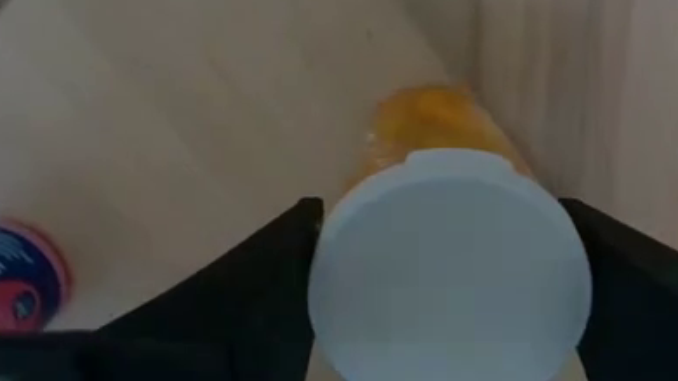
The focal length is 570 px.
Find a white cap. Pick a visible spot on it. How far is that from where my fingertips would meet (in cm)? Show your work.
Where the fingertips would meet: pixel (447, 230), depth ≈ 11.0 cm
White cap: pixel (451, 280), depth ≈ 8.4 cm
Forward = object depth − fingertip depth = 8.4 − 11.0 = -2.6 cm
Right of the fingertips ≈ -0.2 cm
Down from the fingertips ≈ 0.3 cm
Total distance = √(forward² + right² + down²) = √((-2.6)² + (-0.2)² + 0.3²) = 2.6 cm
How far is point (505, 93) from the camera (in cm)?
19.1
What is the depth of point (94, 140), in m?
0.155
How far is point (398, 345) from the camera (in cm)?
8.6
